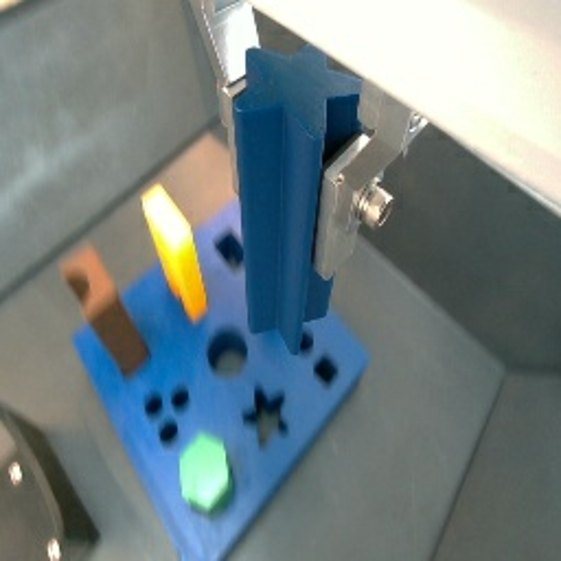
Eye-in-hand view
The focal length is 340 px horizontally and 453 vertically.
Estimate depth: the spot at pixel <196, 516>.

About 300 millimeters.

Could you work out the distance between the spot at pixel <540, 456> and the spot at pixel <209, 459>?

About 315 millimeters.

Figure out whether the spot at pixel <540, 456> or the spot at pixel <485, 382> is nearer the camera.

The spot at pixel <540, 456>.

Tell me whether the spot at pixel <209, 459> is closer to the camera than the spot at pixel <132, 485>. Answer yes or no.

Yes.

